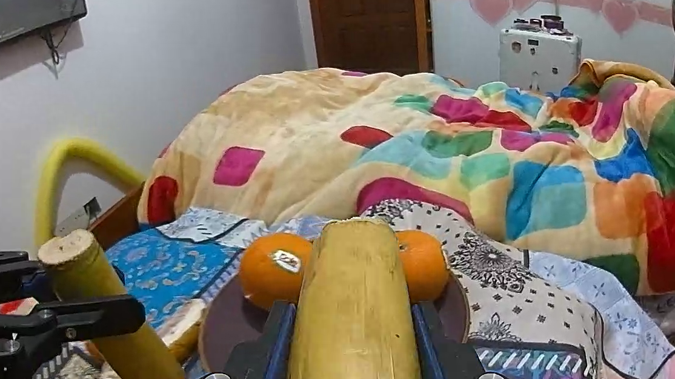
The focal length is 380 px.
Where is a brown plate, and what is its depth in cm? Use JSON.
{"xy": [234, 321], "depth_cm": 27.6}
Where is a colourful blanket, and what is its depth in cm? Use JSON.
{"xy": [638, 179], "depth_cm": 42.6}
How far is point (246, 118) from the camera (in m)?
0.73
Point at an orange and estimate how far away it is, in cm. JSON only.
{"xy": [274, 261], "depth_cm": 26.0}
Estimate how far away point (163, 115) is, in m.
1.51
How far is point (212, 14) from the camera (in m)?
1.69
